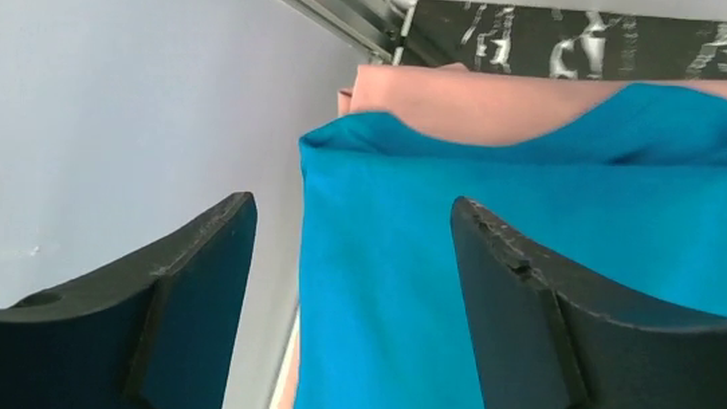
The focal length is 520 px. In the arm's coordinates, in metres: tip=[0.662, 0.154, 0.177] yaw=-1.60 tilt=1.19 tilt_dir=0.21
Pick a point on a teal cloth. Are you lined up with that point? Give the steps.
Teal cloth: pixel (660, 189)
Spot straight below the gripper: (485, 244)
Error right in the image ≈ 0.077 m
Error up in the image ≈ 0.021 m
Image right, in the arm's axes = (cos(yaw), sin(yaw)) = (cos(-1.60), sin(-1.60)) = (-0.029, -1.000)
Image up, in the arm's axes = (-sin(yaw), cos(yaw)) = (1.000, -0.029)
Move = error right * image right + error up * image up = 0.077 * (-0.029, -1.000) + 0.021 * (1.000, -0.029) = (0.019, -0.078) m
Goal = tip + move = (0.662, 0.154) + (0.019, -0.078) = (0.681, 0.076) m
Distance to move = sqrt(0.019^2 + (-0.078)^2) = 0.080 m
Lined up (within 0.02 m)? 0.080 >= 0.02, so no
